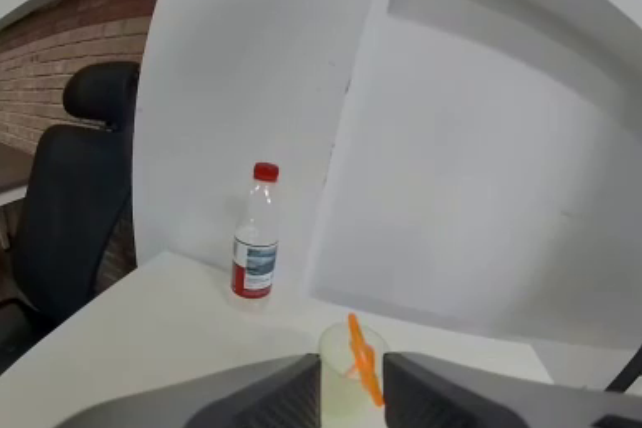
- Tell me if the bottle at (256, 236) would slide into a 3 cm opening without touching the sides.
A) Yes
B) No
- B
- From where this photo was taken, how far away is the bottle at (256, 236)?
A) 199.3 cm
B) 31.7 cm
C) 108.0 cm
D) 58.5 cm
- B
